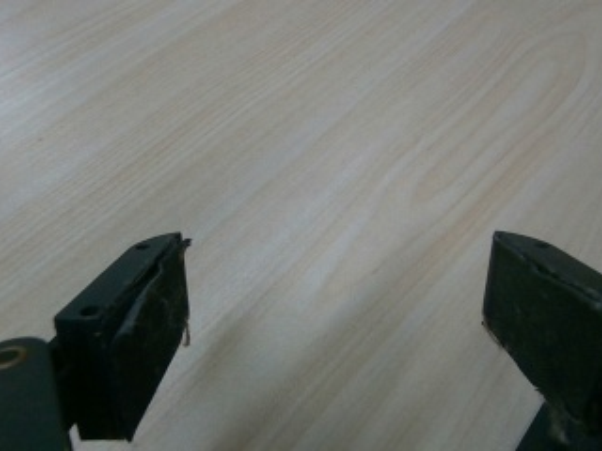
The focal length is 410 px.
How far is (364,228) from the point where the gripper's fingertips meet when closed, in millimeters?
29

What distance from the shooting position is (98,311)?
6.6cm

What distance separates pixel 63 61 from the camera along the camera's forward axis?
0.172m

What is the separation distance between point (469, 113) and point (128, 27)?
5.99 inches

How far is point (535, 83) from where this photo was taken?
6.81 inches

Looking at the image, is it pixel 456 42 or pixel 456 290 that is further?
pixel 456 42

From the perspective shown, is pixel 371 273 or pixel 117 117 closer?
pixel 371 273

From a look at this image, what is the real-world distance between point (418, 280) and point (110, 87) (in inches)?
5.56

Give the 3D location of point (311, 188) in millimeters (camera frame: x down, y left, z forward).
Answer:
(-13, -4, 146)

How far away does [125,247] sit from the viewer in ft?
0.441

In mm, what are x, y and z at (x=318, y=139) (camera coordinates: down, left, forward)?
(-33, -7, 156)

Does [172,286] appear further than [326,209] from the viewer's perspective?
No

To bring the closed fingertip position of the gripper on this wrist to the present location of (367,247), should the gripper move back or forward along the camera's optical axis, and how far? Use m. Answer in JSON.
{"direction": "forward", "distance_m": 0.023}

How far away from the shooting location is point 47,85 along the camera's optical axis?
0.165 meters

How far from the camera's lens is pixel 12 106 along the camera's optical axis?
16.0cm

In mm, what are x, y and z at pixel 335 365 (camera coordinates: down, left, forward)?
(41, -10, 119)

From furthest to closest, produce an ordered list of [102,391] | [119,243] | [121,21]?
[121,21] → [119,243] → [102,391]

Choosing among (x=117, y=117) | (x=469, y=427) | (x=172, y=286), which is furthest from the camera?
(x=117, y=117)

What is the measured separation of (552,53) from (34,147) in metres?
0.220

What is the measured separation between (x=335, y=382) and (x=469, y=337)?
0.043 meters

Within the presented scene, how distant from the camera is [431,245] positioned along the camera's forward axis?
137mm

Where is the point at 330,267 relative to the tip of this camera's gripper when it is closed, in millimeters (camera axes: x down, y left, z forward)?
(6, 1, 19)

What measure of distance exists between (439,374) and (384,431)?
0.023 m

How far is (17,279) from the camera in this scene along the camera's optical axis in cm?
12.8

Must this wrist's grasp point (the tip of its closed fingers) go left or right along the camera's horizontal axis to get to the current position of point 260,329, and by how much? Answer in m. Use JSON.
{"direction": "left", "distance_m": 0.023}

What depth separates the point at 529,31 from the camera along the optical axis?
0.188 metres

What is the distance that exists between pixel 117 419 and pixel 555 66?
0.683ft
